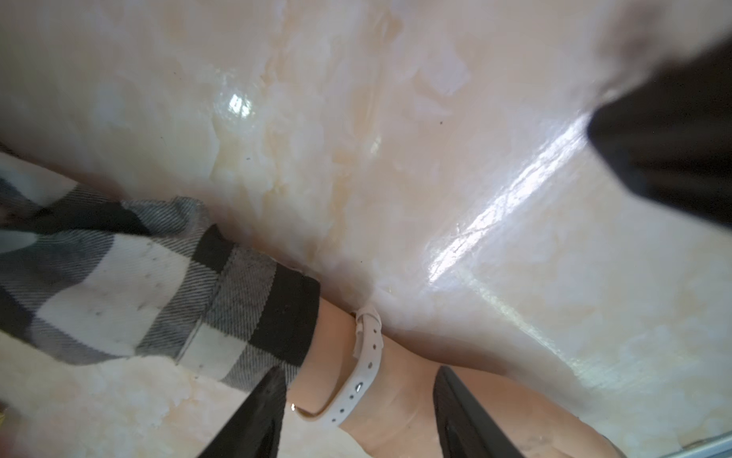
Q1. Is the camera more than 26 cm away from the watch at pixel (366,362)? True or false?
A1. false

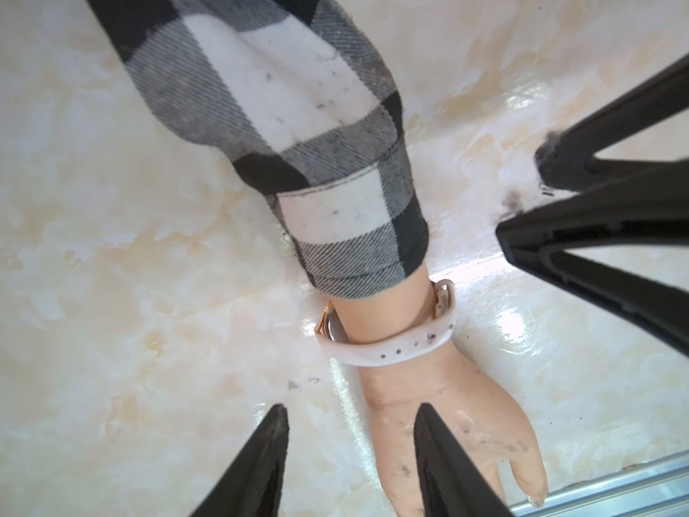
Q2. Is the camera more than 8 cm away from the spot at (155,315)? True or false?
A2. true

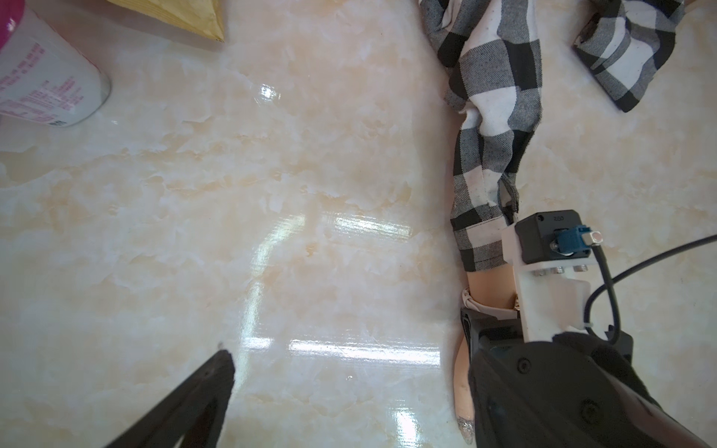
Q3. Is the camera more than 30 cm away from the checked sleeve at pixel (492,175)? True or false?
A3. false

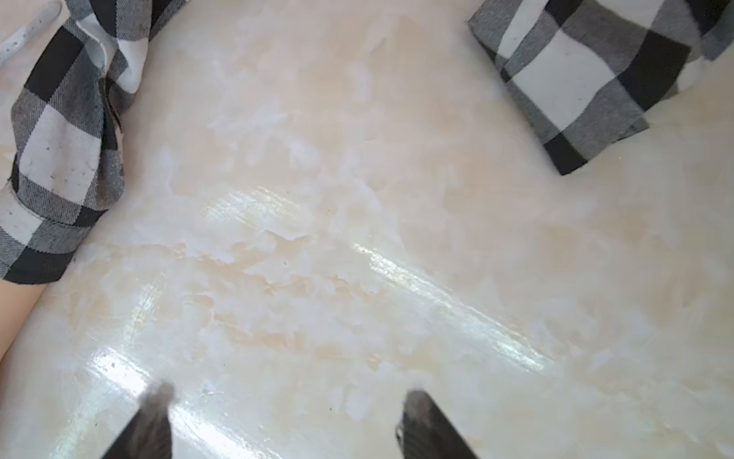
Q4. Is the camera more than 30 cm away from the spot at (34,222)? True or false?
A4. false

